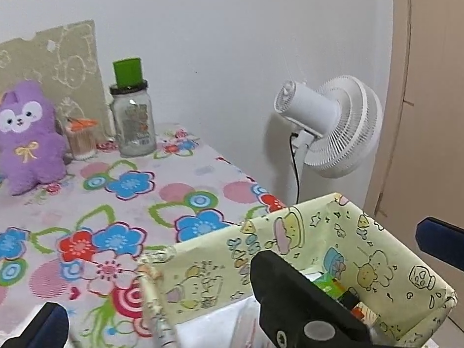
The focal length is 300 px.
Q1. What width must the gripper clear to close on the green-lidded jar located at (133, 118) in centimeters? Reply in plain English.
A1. Width-wise, the green-lidded jar located at (133, 118) comes in at 7.2 cm.

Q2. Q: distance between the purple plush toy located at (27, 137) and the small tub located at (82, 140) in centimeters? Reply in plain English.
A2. Measured point to point, the purple plush toy located at (27, 137) and the small tub located at (82, 140) are 11.7 cm apart.

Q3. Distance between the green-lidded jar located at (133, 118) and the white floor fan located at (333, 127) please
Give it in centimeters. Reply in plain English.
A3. The green-lidded jar located at (133, 118) and the white floor fan located at (333, 127) are 48.8 cm apart.

